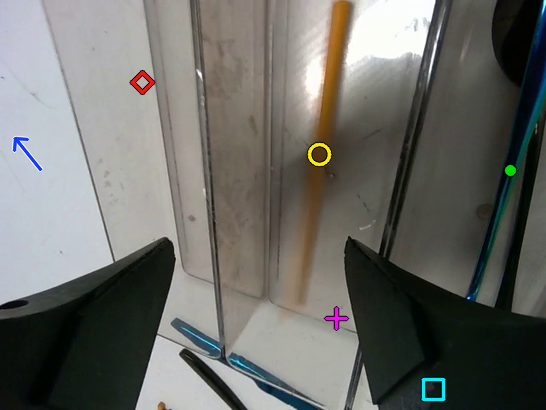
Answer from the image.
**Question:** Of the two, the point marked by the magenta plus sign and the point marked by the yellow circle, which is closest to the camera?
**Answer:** point marked by the yellow circle

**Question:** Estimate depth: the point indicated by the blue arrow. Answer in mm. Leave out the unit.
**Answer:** 301

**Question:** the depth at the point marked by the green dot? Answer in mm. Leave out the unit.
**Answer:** 145

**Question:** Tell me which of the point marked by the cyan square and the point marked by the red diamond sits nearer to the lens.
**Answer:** point marked by the cyan square

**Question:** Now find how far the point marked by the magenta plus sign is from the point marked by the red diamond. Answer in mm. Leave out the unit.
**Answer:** 204

